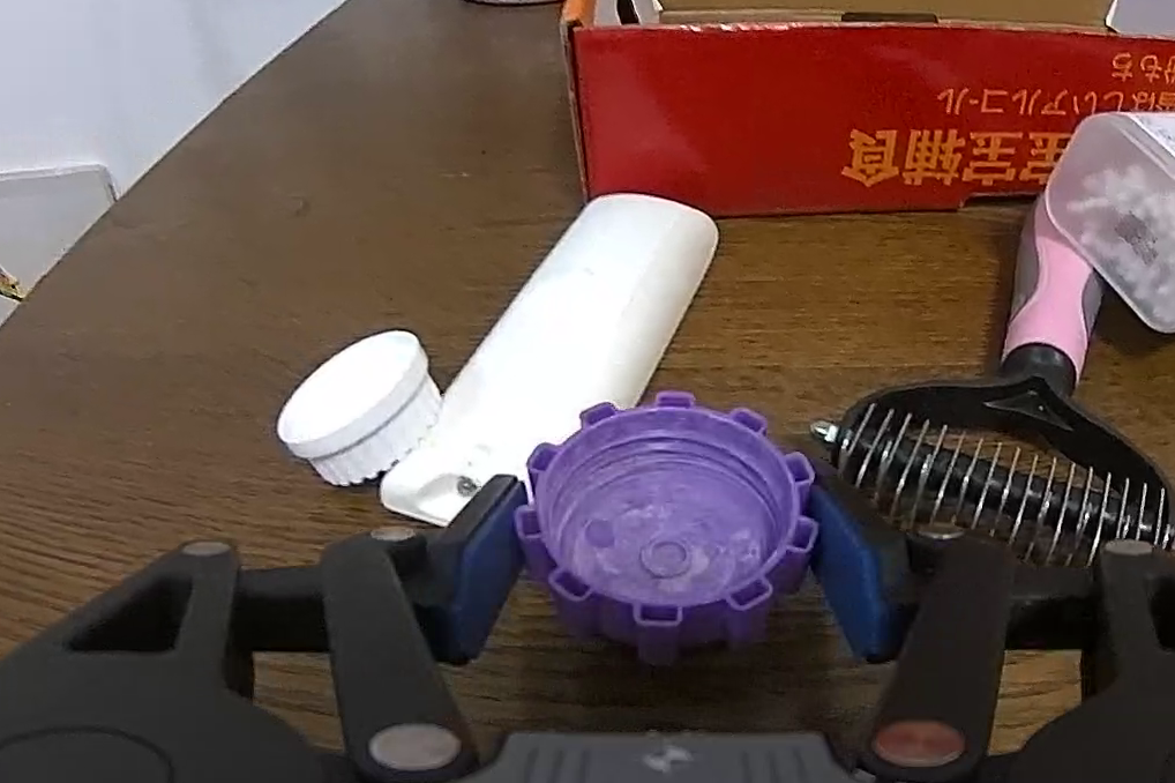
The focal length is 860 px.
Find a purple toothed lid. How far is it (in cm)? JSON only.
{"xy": [665, 539], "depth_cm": 14.7}
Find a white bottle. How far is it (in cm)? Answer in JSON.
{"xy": [578, 349], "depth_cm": 21.5}
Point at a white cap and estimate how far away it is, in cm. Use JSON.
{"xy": [359, 405], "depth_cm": 19.0}
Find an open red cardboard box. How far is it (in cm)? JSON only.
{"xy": [965, 136], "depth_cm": 27.9}
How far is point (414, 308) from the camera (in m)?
0.26
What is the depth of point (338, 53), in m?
0.48
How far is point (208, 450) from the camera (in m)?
0.21
